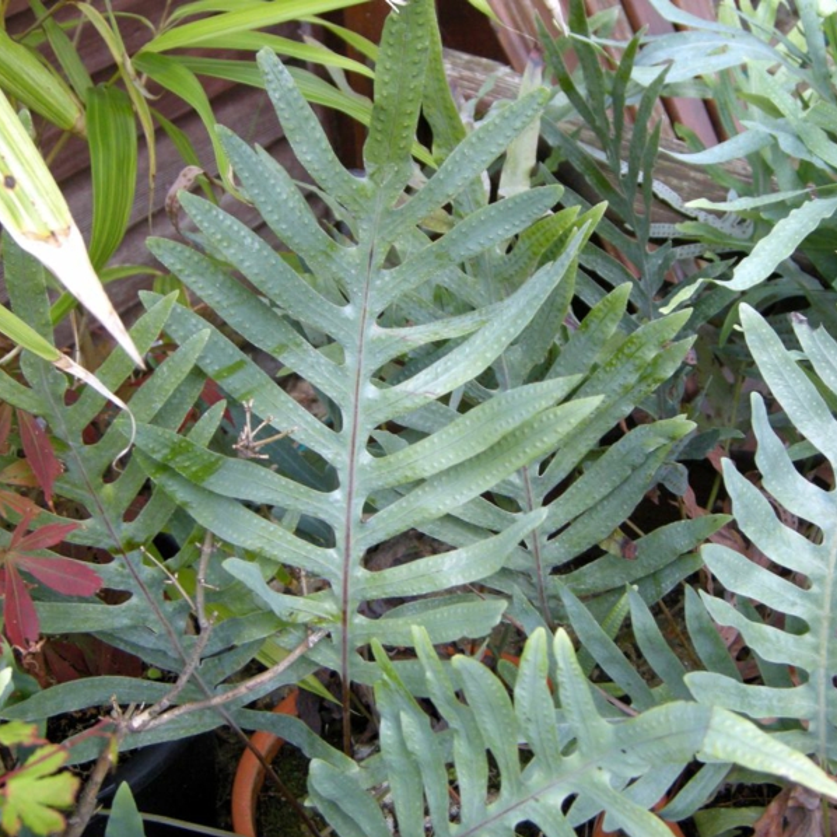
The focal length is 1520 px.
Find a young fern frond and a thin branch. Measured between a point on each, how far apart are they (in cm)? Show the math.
Young fern frond: at (526, 784), depth ≈ 86.6 cm
Thin branch: at (230, 694), depth ≈ 94.5 cm
Difference across the image ≈ 18.7 cm
Depth difference = 94.5 − 86.6 = 7.9 cm
Straight-line distance = √(difference across the image² + depth difference²) = √(18.7² + 7.9²) = 20.3 cm
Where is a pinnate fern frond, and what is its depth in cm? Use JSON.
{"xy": [833, 532], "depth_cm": 96.3}
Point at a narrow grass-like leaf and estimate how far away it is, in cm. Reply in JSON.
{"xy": [111, 168], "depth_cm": 110.4}
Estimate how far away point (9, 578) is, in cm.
91.1
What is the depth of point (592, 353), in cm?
101.5
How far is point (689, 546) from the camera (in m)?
1.030
